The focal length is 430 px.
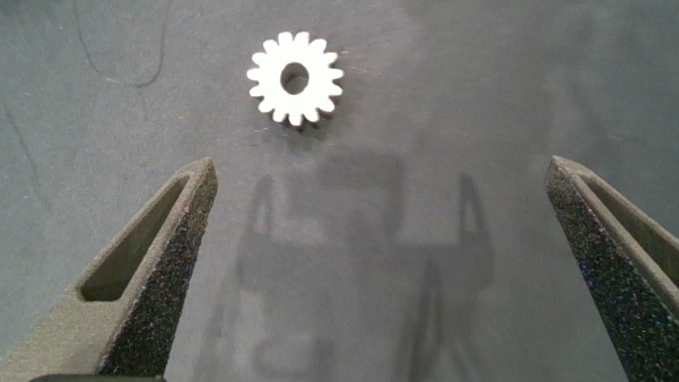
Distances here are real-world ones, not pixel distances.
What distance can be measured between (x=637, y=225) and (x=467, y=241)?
0.130 metres

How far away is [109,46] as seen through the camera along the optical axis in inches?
8.65

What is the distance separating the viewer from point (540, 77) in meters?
0.217

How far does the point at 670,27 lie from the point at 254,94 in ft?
0.694

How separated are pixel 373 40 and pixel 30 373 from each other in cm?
19.6

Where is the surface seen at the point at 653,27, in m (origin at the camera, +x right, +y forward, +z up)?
(0.160, 0.215, 0.083)

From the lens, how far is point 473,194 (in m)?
0.222

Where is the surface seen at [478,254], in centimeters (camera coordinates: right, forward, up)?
(7.3, 22.5, -3.4)

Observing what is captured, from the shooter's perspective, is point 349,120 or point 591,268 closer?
point 591,268

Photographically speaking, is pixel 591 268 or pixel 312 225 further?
pixel 312 225

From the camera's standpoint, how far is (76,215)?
0.226 meters

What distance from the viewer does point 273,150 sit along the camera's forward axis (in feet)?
0.730

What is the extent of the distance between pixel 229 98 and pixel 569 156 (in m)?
0.178

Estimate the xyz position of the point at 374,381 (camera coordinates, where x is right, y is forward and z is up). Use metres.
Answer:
(0.019, 0.230, -0.103)

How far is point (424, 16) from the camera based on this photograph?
0.216m

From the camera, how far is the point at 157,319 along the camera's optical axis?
87 mm

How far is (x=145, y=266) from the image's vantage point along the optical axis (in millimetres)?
84

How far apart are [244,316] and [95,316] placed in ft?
0.531

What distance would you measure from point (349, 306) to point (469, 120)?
0.116 metres

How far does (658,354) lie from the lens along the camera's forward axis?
3.09 inches
